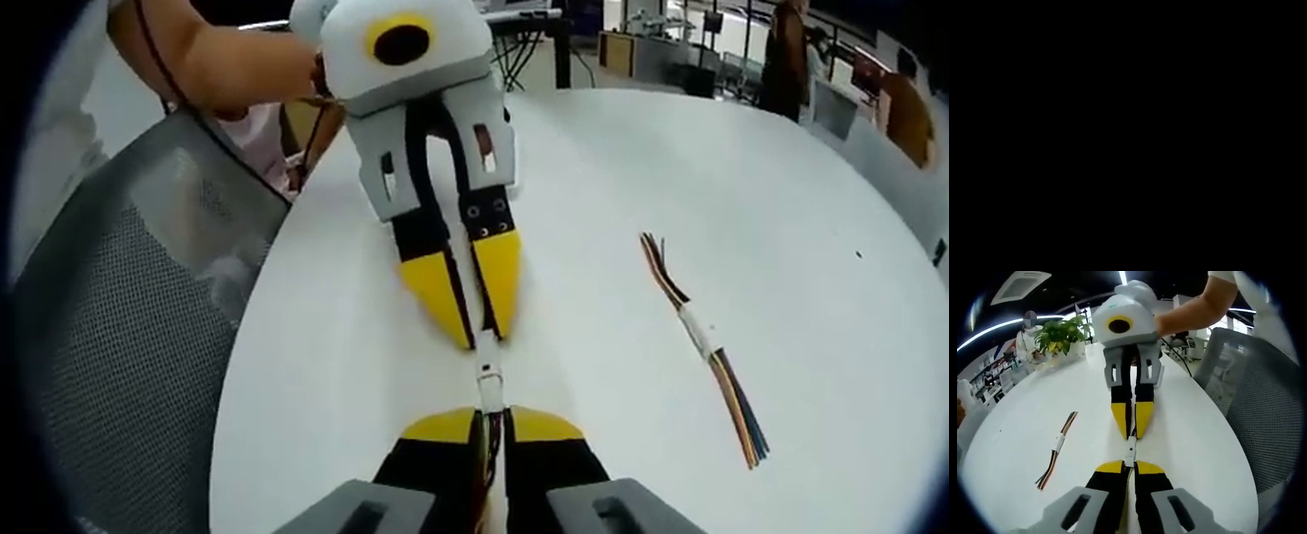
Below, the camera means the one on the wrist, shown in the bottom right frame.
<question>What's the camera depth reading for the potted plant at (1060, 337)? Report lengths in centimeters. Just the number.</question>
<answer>45.5</answer>
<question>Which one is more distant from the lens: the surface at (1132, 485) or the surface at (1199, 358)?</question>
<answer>surface at (1199, 358)</answer>
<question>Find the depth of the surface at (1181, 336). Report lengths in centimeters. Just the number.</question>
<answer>226.2</answer>
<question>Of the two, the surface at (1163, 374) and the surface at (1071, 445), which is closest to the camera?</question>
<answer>surface at (1071, 445)</answer>
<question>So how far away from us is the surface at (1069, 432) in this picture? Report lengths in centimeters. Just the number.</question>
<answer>17.1</answer>
